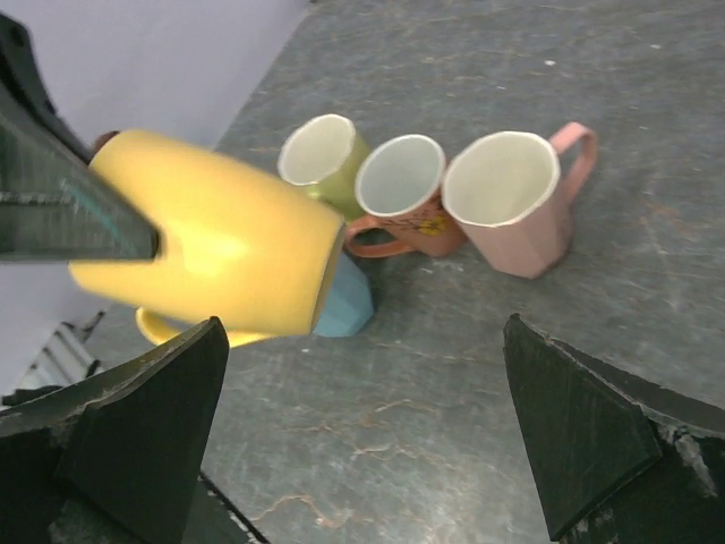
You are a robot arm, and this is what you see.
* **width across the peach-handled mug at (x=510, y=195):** 0.09 m
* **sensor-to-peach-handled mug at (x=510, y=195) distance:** 0.38 m
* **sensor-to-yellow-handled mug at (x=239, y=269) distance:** 0.20 m
